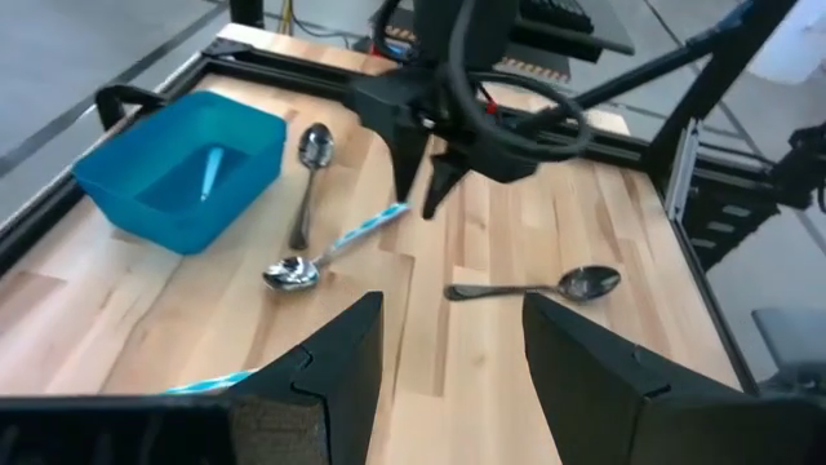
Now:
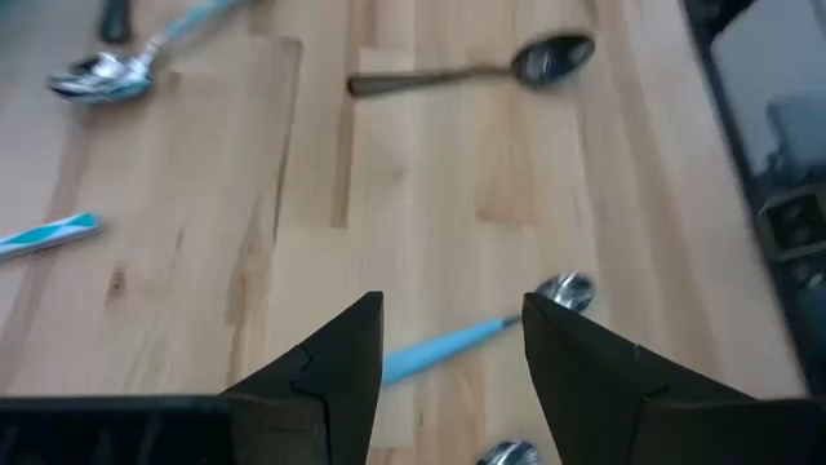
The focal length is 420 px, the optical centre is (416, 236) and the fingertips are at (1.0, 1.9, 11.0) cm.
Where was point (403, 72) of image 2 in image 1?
[483, 285]
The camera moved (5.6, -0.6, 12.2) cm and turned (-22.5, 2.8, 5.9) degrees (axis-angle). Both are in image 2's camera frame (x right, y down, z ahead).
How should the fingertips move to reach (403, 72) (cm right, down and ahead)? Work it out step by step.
Same point in image 1: (483, 285)
Lens distortion: small
Without the rotation = (483, 285) rotated by (22.5, -2.8, -5.9) degrees = (460, 111)
Parallax in x = 460 - 403 = 57 px
Pixels from centre = 460 - 416 = 44 px
Depth = (focal length * move right - pixels from centre * move ahead) / parallax = (420 * 5.6 - 44 * 12.2) / 57 = (2352 - 536.8) / 57 = 1815.2 / 57 = 31.8 cm
Right of the camera = (x - centre x) * depth / focal length = (403 - 416) * 31.8 / 420 = -1.0 cm
Down from the camera = (y - centre y) * depth / focal length = (72 - 236) * 31.8 / 420 = -12.4 cm
From the fingertips = (right, down, depth) - fingertips = (-1.0, -12.4, 31.8) - (1.0, 1.9, 11.0) = (-2.0, -14.3, 20.8) cm
If I closed now, would that point be between the fingertips? no
